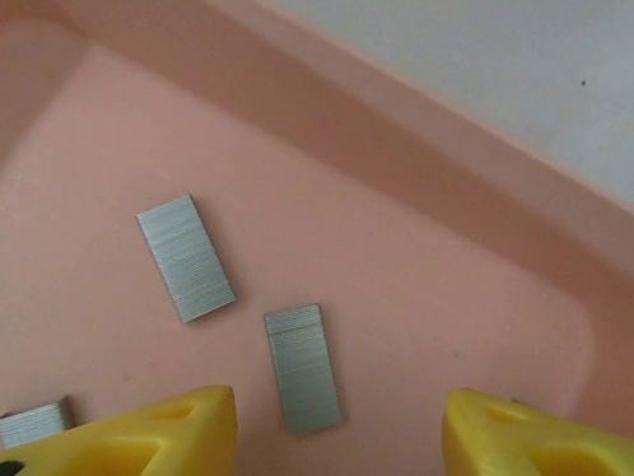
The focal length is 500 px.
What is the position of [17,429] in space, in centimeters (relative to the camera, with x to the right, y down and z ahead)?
(-6.0, 3.8, 10.2)

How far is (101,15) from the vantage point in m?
0.102

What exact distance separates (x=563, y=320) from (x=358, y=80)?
86 millimetres

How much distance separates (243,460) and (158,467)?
0.176ft

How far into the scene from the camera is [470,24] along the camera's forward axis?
128mm

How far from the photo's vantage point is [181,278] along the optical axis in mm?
110

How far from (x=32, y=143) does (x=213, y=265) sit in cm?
4.7

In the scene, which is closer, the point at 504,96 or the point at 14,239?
the point at 14,239

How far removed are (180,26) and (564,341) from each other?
11.5 centimetres

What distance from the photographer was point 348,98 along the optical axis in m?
0.088

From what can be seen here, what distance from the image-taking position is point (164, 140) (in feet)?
0.375

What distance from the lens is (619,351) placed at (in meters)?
0.119

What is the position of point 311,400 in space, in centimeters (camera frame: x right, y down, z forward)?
(-0.1, 3.7, 11.4)

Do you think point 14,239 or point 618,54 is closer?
point 14,239

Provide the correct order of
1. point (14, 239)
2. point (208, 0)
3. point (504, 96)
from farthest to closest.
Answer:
point (504, 96)
point (14, 239)
point (208, 0)

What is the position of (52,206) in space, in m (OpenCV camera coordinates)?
(-0.057, -0.007, 0.110)

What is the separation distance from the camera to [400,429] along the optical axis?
11.9 centimetres

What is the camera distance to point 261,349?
0.378 feet

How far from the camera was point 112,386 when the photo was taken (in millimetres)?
110

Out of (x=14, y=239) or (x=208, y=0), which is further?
(x=14, y=239)

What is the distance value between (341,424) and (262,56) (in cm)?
8.2

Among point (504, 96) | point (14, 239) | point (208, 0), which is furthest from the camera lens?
point (504, 96)
